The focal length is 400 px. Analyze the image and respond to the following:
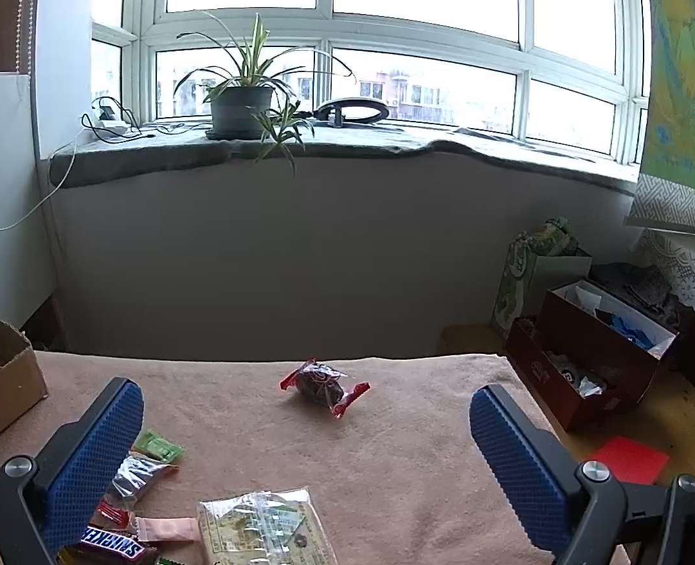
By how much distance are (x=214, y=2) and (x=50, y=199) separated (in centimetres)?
103.3

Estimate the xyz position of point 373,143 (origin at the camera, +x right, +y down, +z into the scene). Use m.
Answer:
(0.057, -0.286, 0.789)

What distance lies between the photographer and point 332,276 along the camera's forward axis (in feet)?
2.888

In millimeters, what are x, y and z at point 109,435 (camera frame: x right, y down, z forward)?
(-59, 40, 82)

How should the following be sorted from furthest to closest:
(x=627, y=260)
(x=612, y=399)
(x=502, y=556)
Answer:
(x=627, y=260), (x=612, y=399), (x=502, y=556)

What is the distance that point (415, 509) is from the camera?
0.279 m

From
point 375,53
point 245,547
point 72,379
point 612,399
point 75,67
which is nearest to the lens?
point 245,547

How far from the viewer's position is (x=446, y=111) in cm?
152.7

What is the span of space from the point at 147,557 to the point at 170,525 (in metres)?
0.034

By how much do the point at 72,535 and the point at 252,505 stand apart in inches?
7.80

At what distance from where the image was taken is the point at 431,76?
1454 millimetres

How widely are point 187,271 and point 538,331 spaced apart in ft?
2.599

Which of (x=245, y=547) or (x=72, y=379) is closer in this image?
(x=245, y=547)

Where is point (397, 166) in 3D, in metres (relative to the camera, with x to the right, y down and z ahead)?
(0.108, -0.240, 0.799)

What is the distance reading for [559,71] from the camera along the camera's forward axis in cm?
147.1

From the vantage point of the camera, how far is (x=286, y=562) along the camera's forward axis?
201 mm

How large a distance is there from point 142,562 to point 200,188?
0.693m

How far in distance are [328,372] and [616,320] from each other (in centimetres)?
74.4

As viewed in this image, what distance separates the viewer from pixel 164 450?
0.985 ft

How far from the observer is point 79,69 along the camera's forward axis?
75.6 cm

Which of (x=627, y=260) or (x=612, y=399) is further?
(x=627, y=260)

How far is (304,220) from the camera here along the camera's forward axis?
81.4cm
